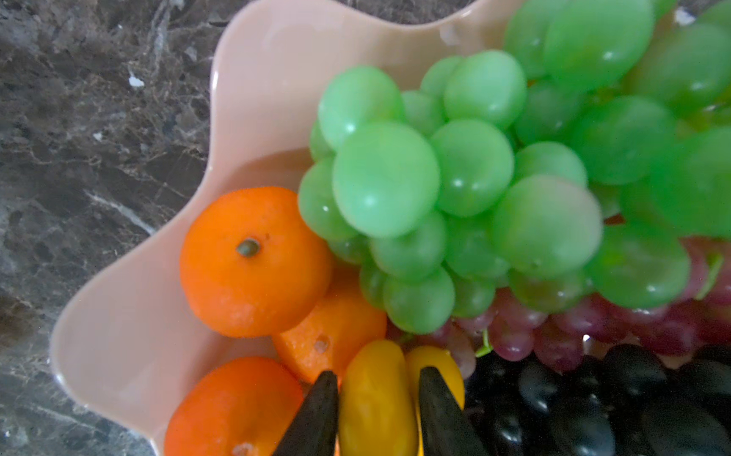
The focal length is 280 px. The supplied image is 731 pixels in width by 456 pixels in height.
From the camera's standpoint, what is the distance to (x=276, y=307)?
0.260 ft

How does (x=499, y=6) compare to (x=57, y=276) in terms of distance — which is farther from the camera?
(x=57, y=276)

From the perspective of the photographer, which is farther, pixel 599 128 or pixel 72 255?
pixel 72 255

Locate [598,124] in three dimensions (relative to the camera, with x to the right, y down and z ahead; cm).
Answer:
(5.2, -2.2, 6.1)

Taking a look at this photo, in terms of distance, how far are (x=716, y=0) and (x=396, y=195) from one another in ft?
0.706

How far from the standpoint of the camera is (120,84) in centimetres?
14.3

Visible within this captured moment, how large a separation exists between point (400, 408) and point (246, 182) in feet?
0.268

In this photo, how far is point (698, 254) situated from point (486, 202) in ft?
0.230

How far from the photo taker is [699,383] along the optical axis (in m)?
0.087

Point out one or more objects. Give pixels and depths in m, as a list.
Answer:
- oval kumquat (377, 414): 0.081 m

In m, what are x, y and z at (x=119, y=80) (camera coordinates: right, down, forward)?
(-0.120, -0.067, 0.143)

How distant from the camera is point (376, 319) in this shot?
0.346 ft

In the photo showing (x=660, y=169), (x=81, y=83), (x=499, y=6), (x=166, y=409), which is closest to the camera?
(x=660, y=169)

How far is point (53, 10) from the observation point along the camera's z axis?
0.462 ft

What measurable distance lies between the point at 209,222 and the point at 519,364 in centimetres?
13.3

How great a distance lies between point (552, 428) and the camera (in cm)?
9.8

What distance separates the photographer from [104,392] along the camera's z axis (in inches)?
3.51

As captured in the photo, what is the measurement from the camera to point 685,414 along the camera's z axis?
75 mm
